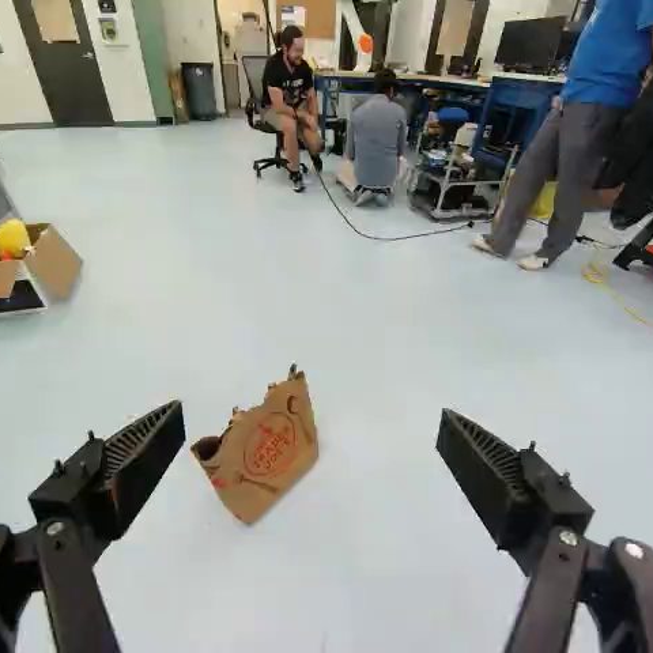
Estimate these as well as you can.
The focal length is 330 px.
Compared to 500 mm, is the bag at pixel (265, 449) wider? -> No
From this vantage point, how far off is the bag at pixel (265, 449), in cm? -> 86.5 cm
